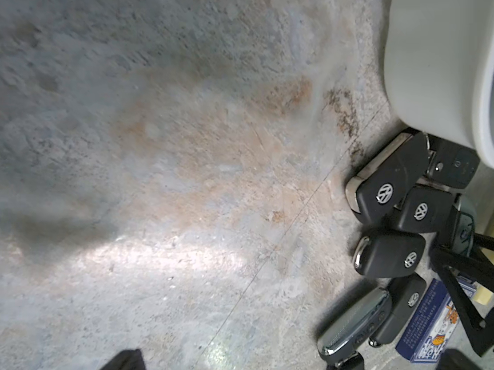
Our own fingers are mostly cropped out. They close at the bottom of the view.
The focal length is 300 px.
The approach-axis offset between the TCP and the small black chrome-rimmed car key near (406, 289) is twelve centimetres.
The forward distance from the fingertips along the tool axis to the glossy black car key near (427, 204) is twelve centimetres.
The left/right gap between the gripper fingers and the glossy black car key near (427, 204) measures ten centimetres to the right.
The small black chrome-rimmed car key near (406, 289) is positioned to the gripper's right.
